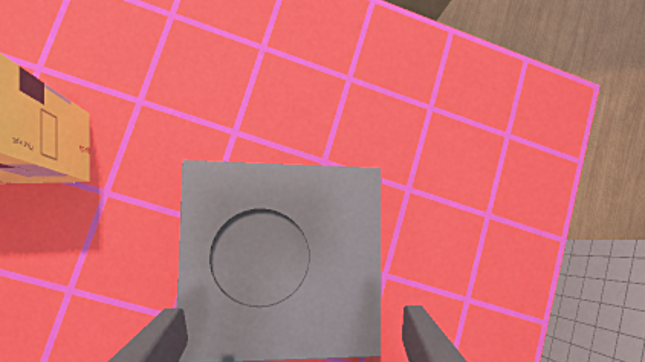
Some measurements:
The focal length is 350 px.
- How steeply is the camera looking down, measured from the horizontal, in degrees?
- ~78 degrees.
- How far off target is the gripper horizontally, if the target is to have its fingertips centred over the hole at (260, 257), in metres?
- ~0.022m.
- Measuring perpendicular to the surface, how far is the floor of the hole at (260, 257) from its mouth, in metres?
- ~0.004m.
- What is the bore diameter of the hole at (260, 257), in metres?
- ~0.045m.
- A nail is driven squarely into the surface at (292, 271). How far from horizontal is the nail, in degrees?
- ~90 degrees.
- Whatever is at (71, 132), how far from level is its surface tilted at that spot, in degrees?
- ~90 degrees.
